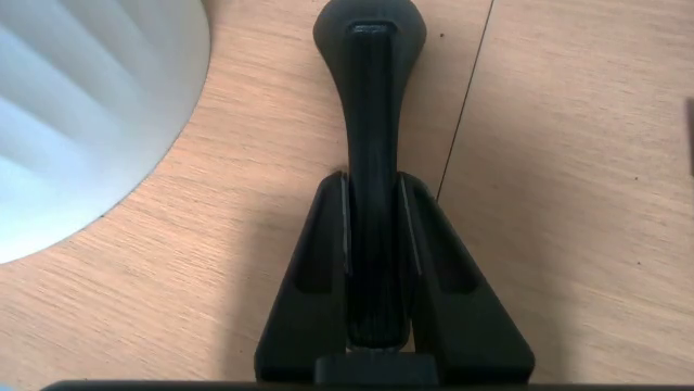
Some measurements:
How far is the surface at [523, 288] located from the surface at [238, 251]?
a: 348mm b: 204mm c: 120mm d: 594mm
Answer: c: 120mm
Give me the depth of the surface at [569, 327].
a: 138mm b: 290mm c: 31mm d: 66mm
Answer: a: 138mm
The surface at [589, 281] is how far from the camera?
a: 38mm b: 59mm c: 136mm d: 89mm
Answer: c: 136mm
